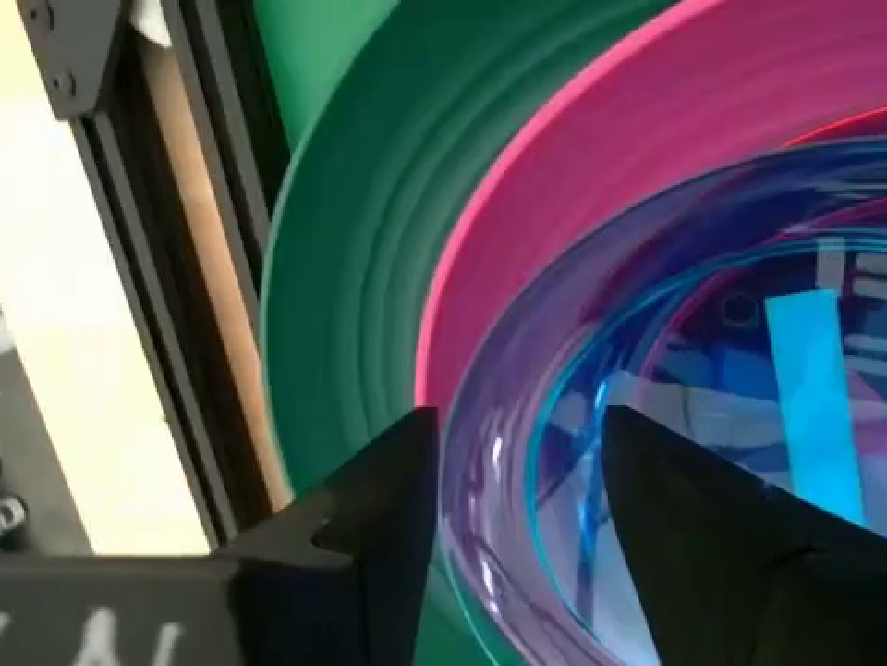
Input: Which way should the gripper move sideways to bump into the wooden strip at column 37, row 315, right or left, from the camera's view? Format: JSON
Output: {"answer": "left"}
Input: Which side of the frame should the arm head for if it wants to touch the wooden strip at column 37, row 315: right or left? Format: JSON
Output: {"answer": "left"}
